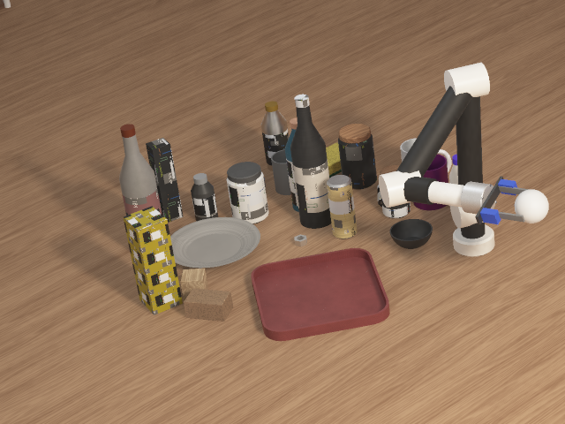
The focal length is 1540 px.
> Tell me how far into the scene the plate seen at 214,242 sits, measured from the camera. Round it.
Approximately 336 cm
> What's the camera depth reading for the bottle seen at 274,132? Round it.
Approximately 356 cm
> Would you say point 450,142 or point 259,30 is farther from the camera?
Point 259,30
> Point 85,243 — depth? Round it.
Approximately 344 cm
> Estimate the camera's range to the jar seen at 357,155. Round it.
Approximately 344 cm
> Point 516,128 or the box seen at 153,260: which one is nearer the camera?
The box seen at 153,260
